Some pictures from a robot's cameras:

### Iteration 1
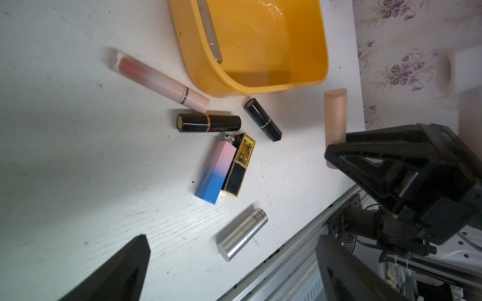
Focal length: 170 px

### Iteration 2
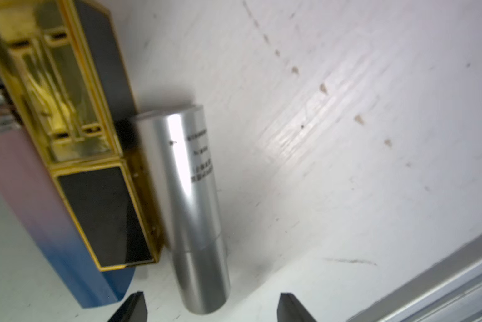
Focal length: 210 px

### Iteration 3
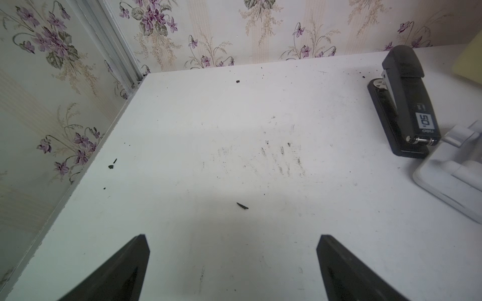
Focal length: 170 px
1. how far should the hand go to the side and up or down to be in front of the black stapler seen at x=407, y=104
right 198 millimetres, up 42 millimetres
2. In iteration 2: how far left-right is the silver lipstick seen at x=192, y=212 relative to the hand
left 9 millimetres
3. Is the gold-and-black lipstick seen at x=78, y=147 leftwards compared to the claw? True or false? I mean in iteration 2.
true
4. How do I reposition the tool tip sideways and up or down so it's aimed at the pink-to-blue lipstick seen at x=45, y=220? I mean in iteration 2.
left 57 millimetres, up 47 millimetres
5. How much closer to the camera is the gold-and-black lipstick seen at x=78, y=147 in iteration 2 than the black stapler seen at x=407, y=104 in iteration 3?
138 millimetres
